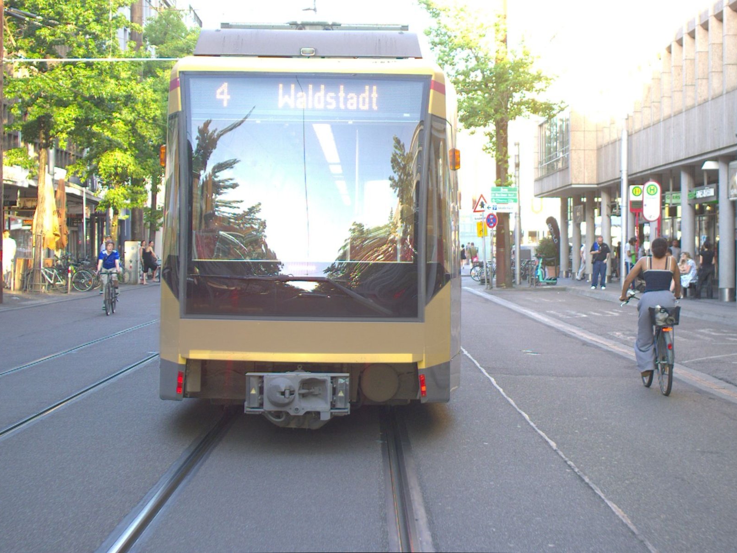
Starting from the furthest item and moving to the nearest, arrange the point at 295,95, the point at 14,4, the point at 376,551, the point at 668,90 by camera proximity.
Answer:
the point at 668,90, the point at 14,4, the point at 295,95, the point at 376,551

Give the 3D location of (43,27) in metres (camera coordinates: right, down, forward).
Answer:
(-9.61, -7.31, 46.69)

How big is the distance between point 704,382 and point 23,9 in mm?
24742

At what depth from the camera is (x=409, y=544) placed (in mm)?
8186

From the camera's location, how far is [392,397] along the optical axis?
12144 mm

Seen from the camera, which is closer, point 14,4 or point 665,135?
point 14,4

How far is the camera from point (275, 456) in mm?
11387

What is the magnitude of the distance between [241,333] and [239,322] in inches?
5.2

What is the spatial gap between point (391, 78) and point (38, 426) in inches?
171

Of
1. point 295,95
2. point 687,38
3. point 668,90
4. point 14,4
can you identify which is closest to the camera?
point 295,95

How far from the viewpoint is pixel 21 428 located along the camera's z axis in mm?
13299

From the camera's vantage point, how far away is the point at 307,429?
458 inches

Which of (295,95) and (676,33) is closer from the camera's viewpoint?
(295,95)

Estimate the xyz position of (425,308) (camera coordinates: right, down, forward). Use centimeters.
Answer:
(42, 23, 1147)

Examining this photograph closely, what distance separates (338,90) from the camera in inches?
473

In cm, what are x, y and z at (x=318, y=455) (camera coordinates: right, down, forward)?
(-36, 129, 1146)

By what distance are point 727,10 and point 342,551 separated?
117ft

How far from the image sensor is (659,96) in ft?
169

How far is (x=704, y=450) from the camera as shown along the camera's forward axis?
1248cm

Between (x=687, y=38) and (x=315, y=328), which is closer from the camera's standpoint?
(x=315, y=328)

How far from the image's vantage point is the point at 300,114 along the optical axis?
12.0 metres

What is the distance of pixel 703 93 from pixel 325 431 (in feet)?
116

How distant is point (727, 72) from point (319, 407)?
3244 cm
